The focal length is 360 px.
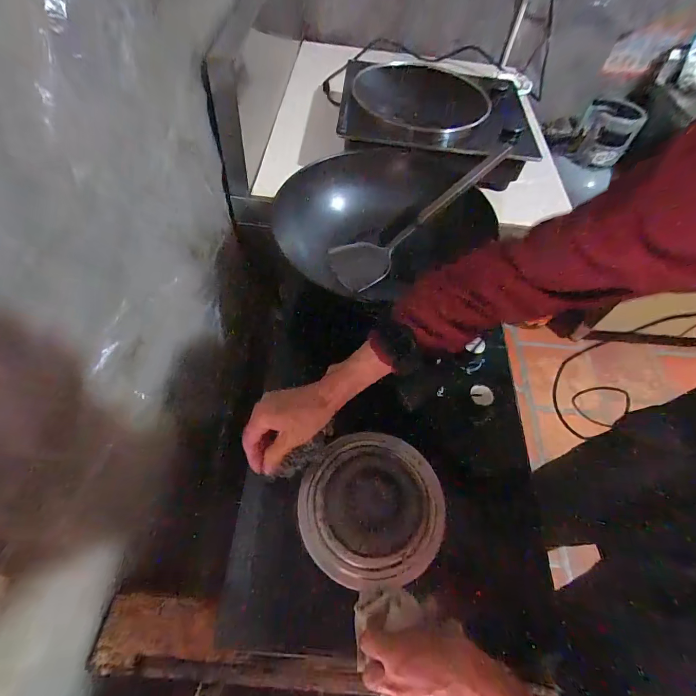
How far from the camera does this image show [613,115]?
1247 mm

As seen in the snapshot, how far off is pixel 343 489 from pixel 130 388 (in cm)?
29.3

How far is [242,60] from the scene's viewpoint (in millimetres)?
1156

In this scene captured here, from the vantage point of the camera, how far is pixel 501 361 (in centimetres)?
55.9

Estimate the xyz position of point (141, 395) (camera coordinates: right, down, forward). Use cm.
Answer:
(-25.0, 5.7, 43.9)

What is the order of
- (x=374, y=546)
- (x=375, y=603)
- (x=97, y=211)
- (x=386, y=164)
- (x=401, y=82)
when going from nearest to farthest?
(x=97, y=211) < (x=375, y=603) < (x=374, y=546) < (x=386, y=164) < (x=401, y=82)

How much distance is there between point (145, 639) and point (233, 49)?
1440 millimetres

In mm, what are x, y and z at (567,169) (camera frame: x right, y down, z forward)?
(801, -652, 1323)

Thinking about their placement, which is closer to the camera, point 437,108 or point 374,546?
point 374,546

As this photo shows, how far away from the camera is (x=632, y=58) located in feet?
4.141

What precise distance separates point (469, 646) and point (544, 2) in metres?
1.638

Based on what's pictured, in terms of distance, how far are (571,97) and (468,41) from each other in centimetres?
44.9

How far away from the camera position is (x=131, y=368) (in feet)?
1.438

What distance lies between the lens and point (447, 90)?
2.927 feet

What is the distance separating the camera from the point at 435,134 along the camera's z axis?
0.741 m

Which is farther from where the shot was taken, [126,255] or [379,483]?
[379,483]

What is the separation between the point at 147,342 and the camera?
0.475m

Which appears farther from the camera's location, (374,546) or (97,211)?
(374,546)

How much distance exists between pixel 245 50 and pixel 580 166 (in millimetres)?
1201

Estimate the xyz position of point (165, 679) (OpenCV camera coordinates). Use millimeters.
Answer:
(-205, 374, 408)

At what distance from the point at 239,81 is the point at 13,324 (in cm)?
130.7

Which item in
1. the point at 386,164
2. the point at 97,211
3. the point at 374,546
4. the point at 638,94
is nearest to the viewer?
the point at 97,211

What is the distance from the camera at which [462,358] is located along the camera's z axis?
1.889 ft
